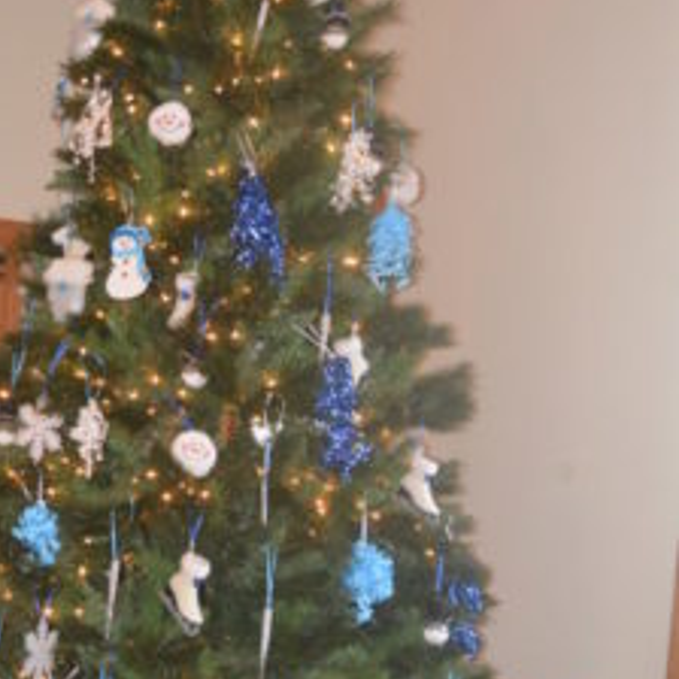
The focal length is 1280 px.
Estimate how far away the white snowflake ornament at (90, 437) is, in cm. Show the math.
Edges: (99, 405), (85, 475)
Physical span: about 11.5 cm
Span in the image = sqrt((99 - 85)^2 + (475 - 405)^2) = 71 px
Distance from the camera = focal length * physical span / span in the image = 1280 * 11.5 / 71 = 207.3 cm
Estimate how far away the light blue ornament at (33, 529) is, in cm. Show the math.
Edges: (20, 512), (58, 556)
Physical span: about 9.5 cm
Span in the image = sqrt((58 - 20)^2 + (556 - 512)^2) = 58 px
Distance from the camera = focal length * physical span / span in the image = 1280 * 9.5 / 58 = 209.7 cm
